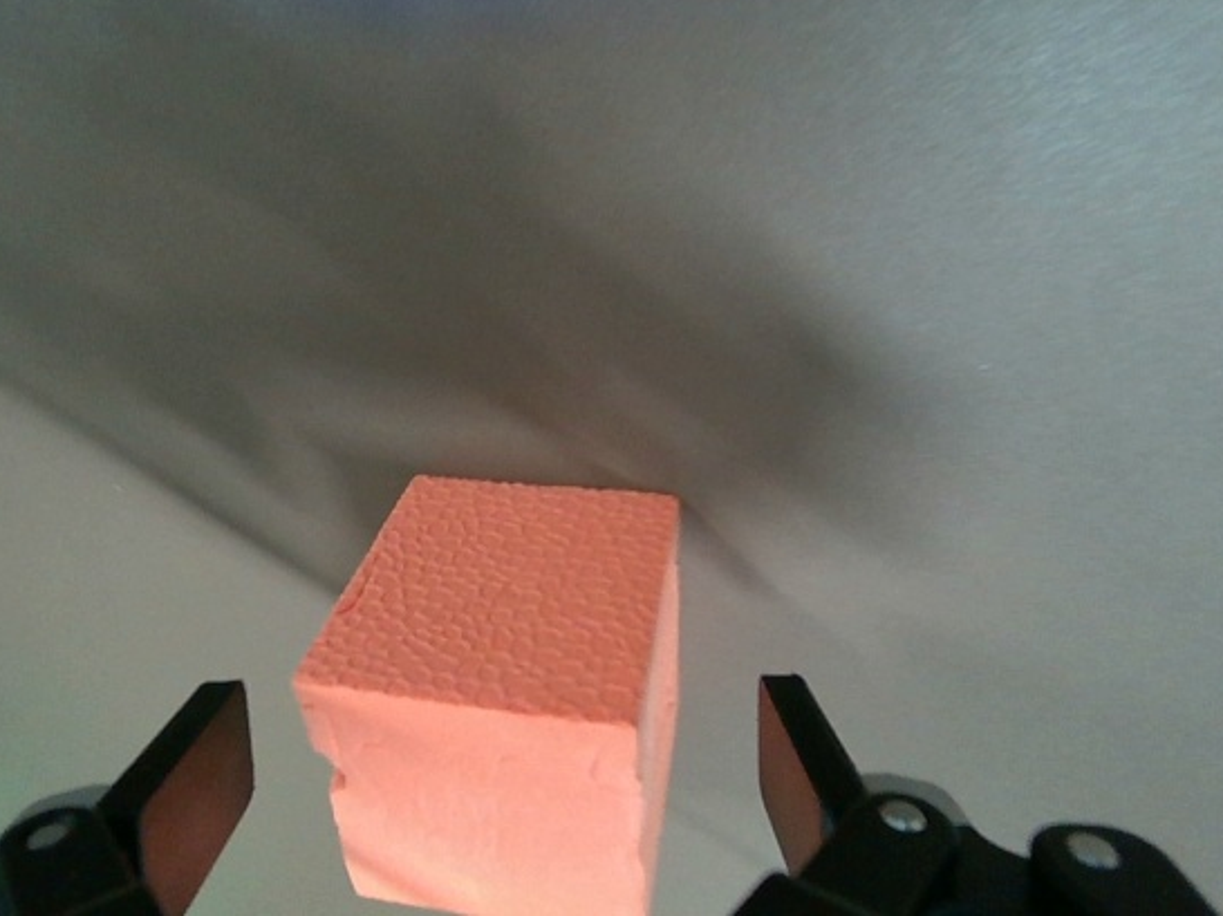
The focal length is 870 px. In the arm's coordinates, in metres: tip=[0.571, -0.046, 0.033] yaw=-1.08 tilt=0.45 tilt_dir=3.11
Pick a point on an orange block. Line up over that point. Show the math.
Orange block: at (502, 704)
Where the gripper would land: (506, 697)
Offset right in the image ≈ 0.007 m
Offset up in the image ≈ 0.026 m
Image right, in the arm's axes = (cos(yaw), sin(yaw)) = (cos(-1.08), sin(-1.08)) = (0.471, -0.882)
Image up, in the arm's axes = (-sin(yaw), cos(yaw)) = (0.882, 0.471)
Move = offset right · image right + offset up · image up = 0.007 · (0.471, -0.882) + 0.026 · (0.882, 0.471) = (0.026, 0.006) m
New position = tip + move = (0.571, -0.046) + (0.026, 0.006) = (0.597, -0.040) m
Distance to move = √(0.026² + 0.006²) = 0.027 m
Lined up to begin with (within 0.02 m)? 0.027 ≥ 0.02, so no
